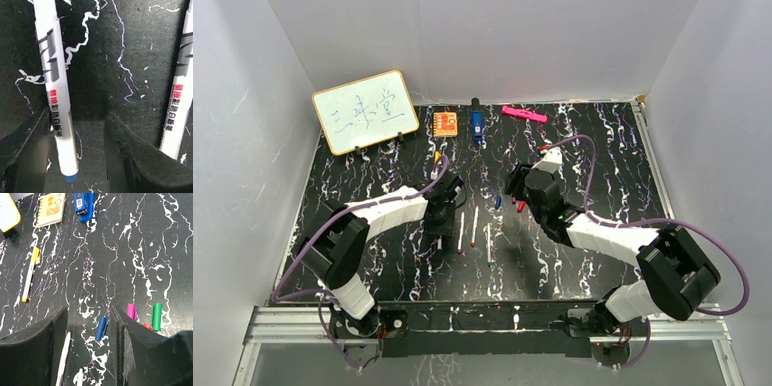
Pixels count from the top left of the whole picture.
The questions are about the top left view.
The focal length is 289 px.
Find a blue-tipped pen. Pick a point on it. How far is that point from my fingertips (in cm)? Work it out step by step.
Where the fingertips would meet: at (75, 114), depth ≈ 14.9 cm
Blue-tipped pen: at (47, 51), depth ≈ 12.1 cm
Forward = object depth - fingertip depth = 12.1 - 14.9 = -2.8 cm
Right of the fingertips ≈ -1.2 cm
Down from the fingertips ≈ -3.0 cm
Total distance = √(forward² + right² + down²) = √((-2.8)² + (-1.2)² + (-3.0)²) = 4.3 cm
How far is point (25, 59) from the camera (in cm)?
13.4
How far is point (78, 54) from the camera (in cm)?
13.3
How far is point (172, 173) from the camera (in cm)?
7.1
